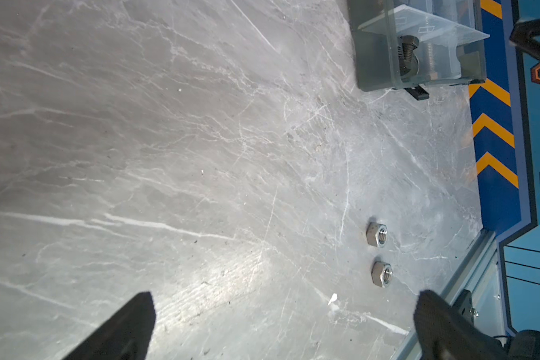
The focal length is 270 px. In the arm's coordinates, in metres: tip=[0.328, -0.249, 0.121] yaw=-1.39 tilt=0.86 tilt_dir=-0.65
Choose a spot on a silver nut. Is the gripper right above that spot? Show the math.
Silver nut: at (381, 270)
Going straight down, the gripper lands at: (182, 247)
Offset right in the picture ≈ 0.218 m
Offset up in the picture ≈ -0.057 m
Picture right, in the arm's axes = (cos(yaw), sin(yaw)) = (cos(-1.39), sin(-1.39)) = (0.180, -0.984)
Picture up, in the arm's axes = (-sin(yaw), cos(yaw)) = (0.984, 0.180)
Move = offset right * picture right + offset up * picture up = 0.218 * (0.180, -0.984) + (-0.057) * (0.984, 0.180) = (-0.017, -0.225) m
Goal = tip + move = (0.328, -0.249) + (-0.017, -0.225) = (0.311, -0.474) m
Length of the move = sqrt((-0.017)^2 + (-0.225)^2) = 0.226 m
Lined up (within 0.02 m)? 0.226 >= 0.02, so no
